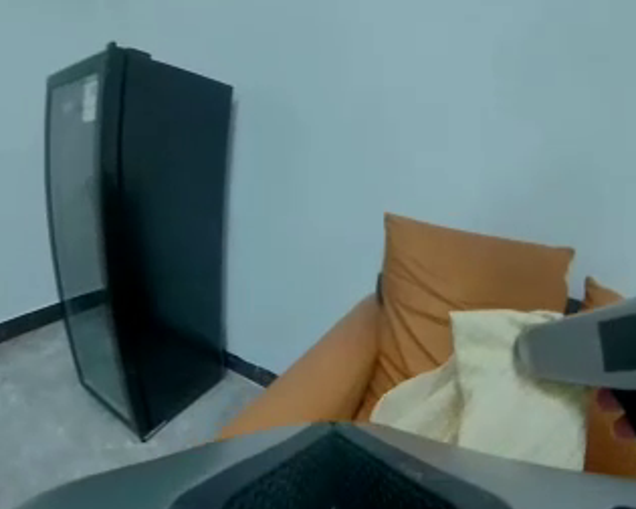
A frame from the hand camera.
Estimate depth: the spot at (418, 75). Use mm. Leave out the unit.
627

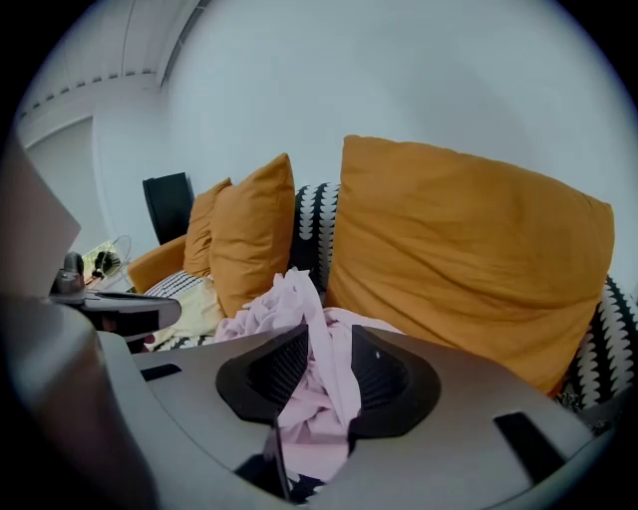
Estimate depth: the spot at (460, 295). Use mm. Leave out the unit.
131

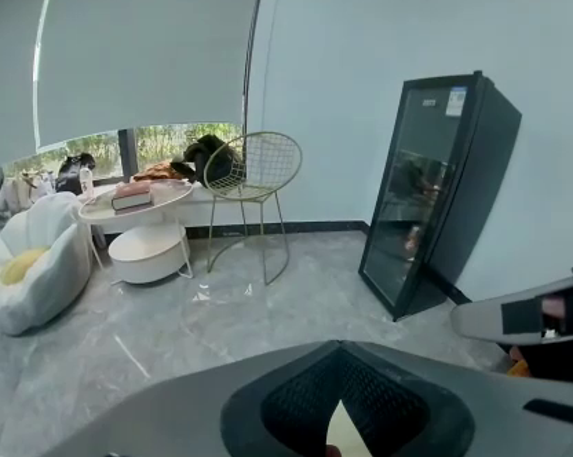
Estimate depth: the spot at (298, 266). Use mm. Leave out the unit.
1223

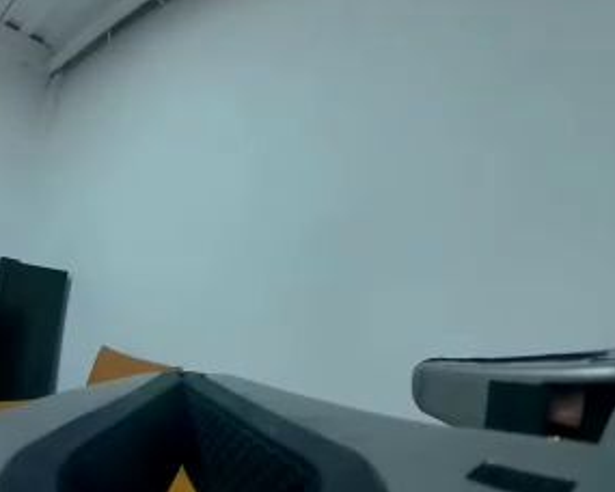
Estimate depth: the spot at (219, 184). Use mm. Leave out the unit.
1151

